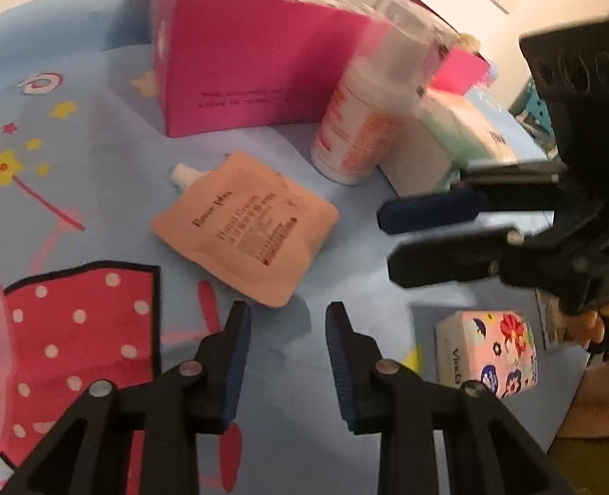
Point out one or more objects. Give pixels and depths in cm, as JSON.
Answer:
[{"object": "pink box", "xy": [260, 71], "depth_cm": 14.5}, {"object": "blue cartoon-pig bedsheet", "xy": [54, 134], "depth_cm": 13.2}, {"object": "peach spout pouch", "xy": [245, 232], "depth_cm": 13.6}]

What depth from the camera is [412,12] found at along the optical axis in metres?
0.10

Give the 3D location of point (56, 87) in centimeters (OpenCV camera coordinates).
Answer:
(-19.2, -12.4, 14.9)

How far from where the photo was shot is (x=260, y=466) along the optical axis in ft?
0.32

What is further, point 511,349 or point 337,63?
point 337,63

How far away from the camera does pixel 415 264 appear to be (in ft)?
0.34

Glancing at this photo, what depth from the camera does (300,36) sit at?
0.13 meters

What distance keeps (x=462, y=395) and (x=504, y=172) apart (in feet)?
0.41

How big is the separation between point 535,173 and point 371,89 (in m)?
0.10

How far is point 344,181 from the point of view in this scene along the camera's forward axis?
18.6 centimetres

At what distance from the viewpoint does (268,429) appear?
0.350 ft

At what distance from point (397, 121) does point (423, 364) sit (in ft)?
0.43

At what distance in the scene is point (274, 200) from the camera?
0.495 ft

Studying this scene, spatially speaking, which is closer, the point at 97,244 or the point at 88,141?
the point at 97,244

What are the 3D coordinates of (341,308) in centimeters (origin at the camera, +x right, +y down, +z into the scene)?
(1.4, 2.3, 11.4)

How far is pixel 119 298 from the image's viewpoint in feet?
0.36

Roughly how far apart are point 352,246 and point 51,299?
0.15 metres

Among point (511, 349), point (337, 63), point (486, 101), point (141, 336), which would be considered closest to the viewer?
point (141, 336)
